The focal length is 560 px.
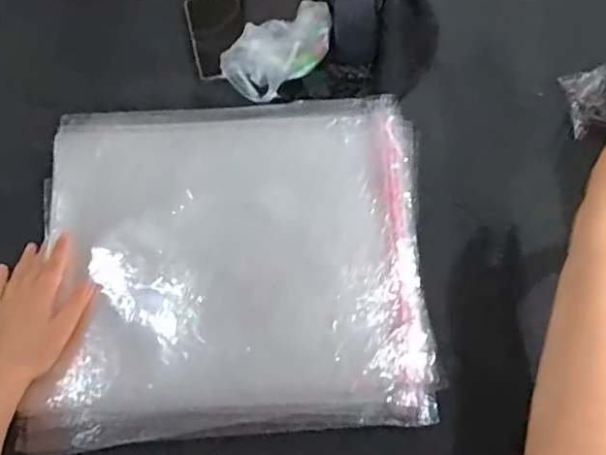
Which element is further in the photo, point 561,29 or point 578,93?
point 561,29

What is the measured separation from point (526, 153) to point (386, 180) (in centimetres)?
21.2

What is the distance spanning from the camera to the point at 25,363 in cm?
54.6

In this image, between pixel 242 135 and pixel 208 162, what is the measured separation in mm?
49

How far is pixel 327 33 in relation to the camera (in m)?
0.69

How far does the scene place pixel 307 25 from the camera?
0.69 metres

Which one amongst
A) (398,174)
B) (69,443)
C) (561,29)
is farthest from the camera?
(561,29)

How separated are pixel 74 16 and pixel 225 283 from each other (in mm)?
519

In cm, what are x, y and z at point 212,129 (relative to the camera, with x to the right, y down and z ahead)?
(-10.1, -11.1, 62.4)

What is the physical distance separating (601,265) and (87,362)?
46.8cm

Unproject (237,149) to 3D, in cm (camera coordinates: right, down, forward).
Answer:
(-7.2, -8.6, 60.9)

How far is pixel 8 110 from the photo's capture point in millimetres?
801

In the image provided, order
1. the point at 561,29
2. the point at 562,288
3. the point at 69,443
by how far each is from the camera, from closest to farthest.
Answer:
the point at 562,288 < the point at 69,443 < the point at 561,29

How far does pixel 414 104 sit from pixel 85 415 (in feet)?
1.78

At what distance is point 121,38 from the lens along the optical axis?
2.739ft

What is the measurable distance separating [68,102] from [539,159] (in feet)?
2.19

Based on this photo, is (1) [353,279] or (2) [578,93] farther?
(2) [578,93]

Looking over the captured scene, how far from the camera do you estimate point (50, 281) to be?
1.909 ft

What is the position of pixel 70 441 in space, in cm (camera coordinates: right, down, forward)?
(-21.1, 19.4, 52.0)

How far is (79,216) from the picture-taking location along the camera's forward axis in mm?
607

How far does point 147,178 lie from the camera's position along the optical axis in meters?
0.61

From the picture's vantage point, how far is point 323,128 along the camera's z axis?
62.3 cm

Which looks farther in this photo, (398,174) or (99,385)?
(398,174)
